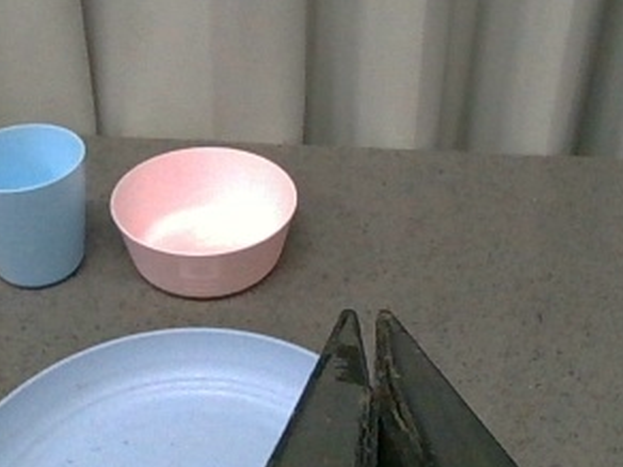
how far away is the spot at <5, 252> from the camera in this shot 51.9 centimeters.
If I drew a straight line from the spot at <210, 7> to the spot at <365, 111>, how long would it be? 15.6 centimeters.
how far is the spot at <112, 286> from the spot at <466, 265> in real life 23.3 centimeters.
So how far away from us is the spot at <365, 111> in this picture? 69.4 centimeters.
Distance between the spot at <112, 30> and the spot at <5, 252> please 22.2 centimeters.
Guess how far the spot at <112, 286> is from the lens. 54.9 centimeters.
